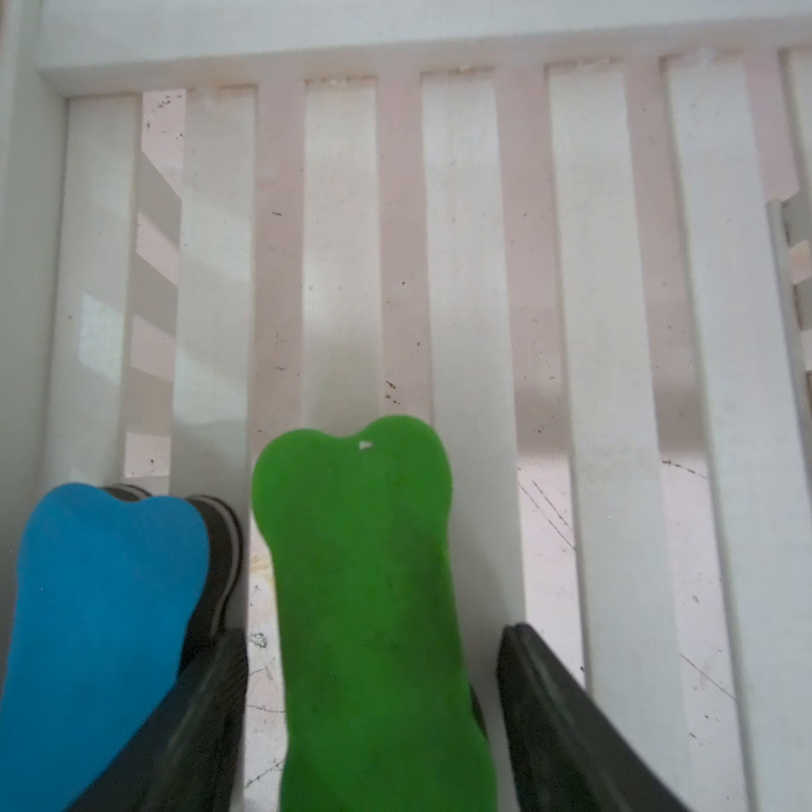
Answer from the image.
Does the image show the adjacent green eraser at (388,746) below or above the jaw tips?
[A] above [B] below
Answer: B
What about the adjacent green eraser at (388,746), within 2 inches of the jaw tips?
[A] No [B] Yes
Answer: B
